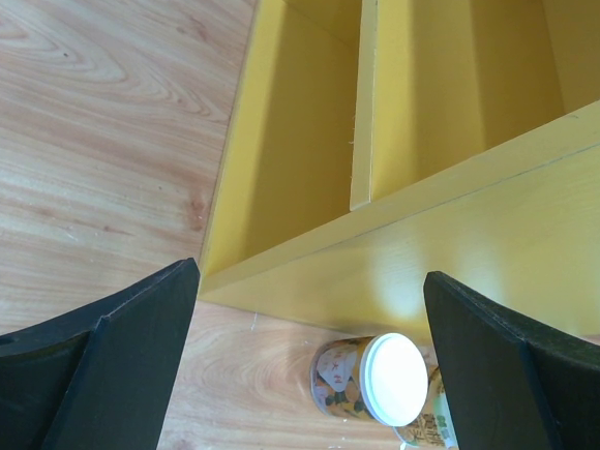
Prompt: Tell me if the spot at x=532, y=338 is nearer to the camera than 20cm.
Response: Yes

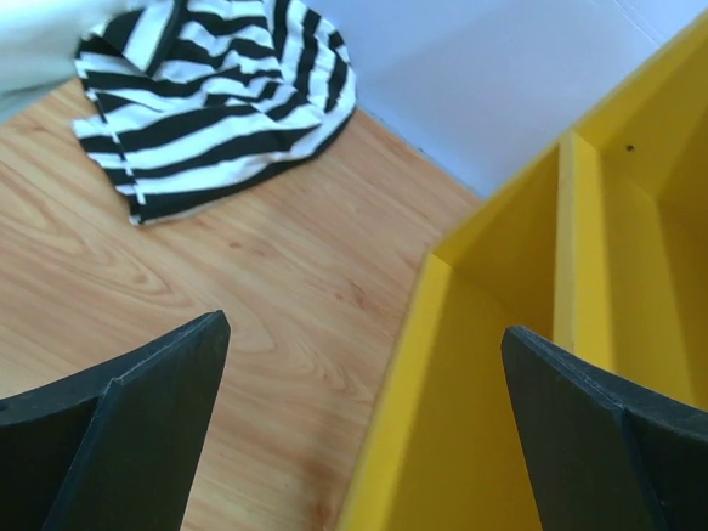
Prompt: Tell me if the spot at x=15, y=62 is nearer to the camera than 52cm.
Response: Yes

